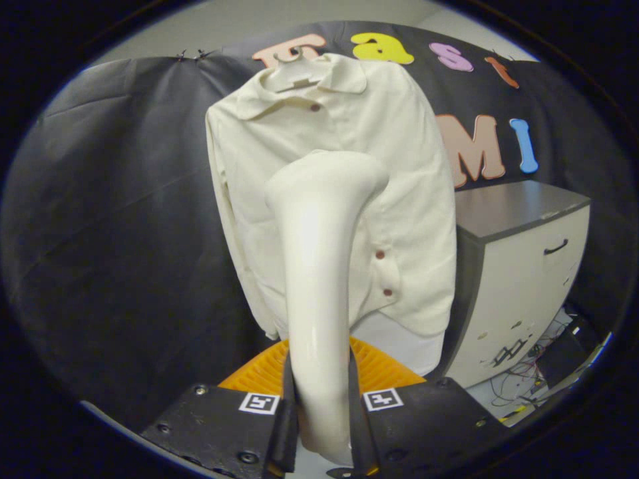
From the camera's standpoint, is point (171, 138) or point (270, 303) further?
point (171, 138)

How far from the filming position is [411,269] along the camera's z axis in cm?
33.2

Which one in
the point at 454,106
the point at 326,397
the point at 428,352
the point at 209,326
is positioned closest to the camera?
the point at 326,397

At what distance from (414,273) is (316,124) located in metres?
0.32

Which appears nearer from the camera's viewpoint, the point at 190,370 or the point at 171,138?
the point at 190,370

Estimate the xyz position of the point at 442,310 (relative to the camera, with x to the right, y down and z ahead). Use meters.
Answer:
(0.227, 0.148, 0.337)

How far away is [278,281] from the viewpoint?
1.208ft

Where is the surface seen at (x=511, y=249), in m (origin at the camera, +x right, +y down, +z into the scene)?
(0.342, 0.016, 0.276)

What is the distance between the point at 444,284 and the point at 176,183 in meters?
0.63

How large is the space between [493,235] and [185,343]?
68.5 cm

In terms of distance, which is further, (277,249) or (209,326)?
(209,326)

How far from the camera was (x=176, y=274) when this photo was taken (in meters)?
0.41

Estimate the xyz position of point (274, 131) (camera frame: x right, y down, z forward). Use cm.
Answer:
(-7.2, -19.7, 30.1)

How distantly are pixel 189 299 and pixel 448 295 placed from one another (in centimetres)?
54.7

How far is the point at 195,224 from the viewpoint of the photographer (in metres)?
0.47

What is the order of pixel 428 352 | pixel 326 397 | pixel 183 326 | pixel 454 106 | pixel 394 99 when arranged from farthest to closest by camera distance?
1. pixel 454 106
2. pixel 183 326
3. pixel 428 352
4. pixel 394 99
5. pixel 326 397

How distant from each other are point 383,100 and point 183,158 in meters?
0.49

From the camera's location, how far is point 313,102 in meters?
0.28

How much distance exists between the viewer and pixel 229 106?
11.69 inches

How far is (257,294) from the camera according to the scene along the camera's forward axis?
0.41m

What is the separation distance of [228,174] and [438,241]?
1.211 ft

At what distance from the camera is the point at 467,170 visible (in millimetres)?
621

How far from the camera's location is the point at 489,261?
0.943ft
